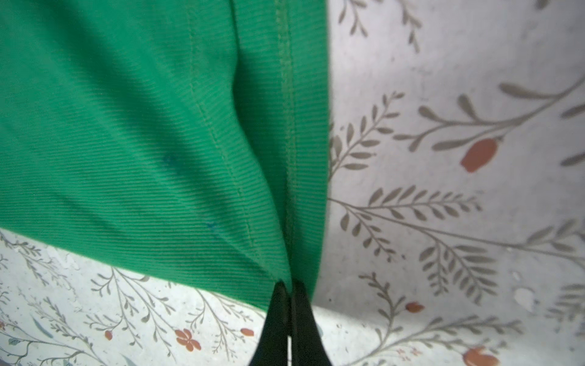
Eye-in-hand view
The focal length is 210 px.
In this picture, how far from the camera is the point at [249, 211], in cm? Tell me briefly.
The range from the camera to the point at [249, 211] is 8.9 centimetres.

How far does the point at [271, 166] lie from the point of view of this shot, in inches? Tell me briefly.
From the lens, the point at [271, 166] is about 3.3 inches away.

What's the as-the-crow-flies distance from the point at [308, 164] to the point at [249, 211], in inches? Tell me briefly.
distance from the point at [308, 164] to the point at [249, 211] is roughly 1.3 inches

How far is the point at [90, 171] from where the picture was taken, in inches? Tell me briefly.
The depth of the point at [90, 171] is 3.8 inches.

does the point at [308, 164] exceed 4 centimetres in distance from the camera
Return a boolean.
True

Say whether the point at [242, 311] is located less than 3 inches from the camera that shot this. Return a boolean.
False

